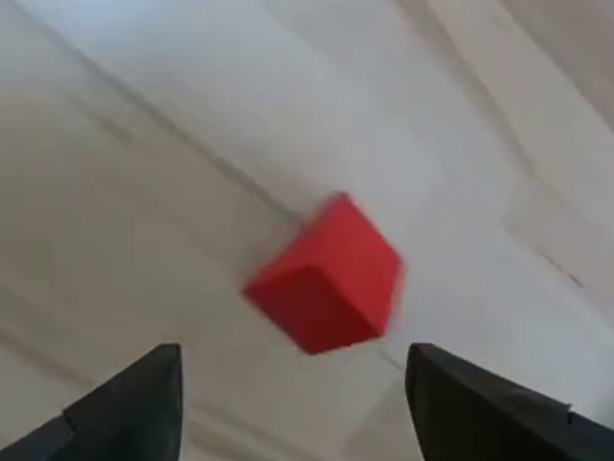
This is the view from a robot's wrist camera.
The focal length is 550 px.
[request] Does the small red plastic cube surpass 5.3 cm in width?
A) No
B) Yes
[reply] A) No
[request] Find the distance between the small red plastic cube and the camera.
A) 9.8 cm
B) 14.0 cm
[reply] B) 14.0 cm
